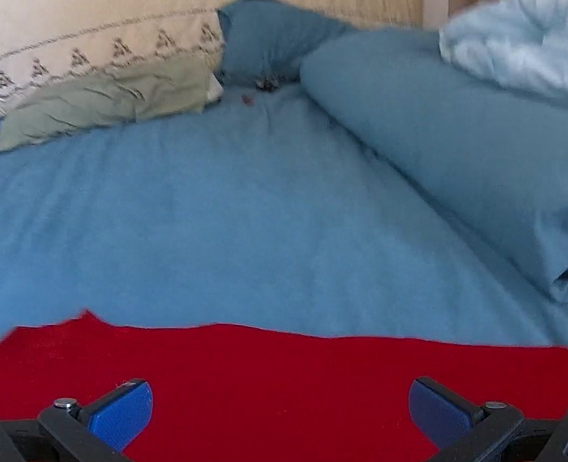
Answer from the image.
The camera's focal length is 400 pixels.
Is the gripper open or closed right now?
The gripper is open, with its two fingers well apart.
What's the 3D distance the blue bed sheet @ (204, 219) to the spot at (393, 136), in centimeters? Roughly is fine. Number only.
32
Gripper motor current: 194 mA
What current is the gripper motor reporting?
194 mA
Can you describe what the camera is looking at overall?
The view shows a bed covered in blue fabric, with cushions and bulky bedding towards the back and right. A plain red cloth lies across the front, and two gripper fingers with blue pads reach in from the bottom corners. Behind the bed is a cream-coloured surface with a dark decorative pattern.
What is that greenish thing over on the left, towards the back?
It looks like a soft, greenish-grey pillow or cushion.
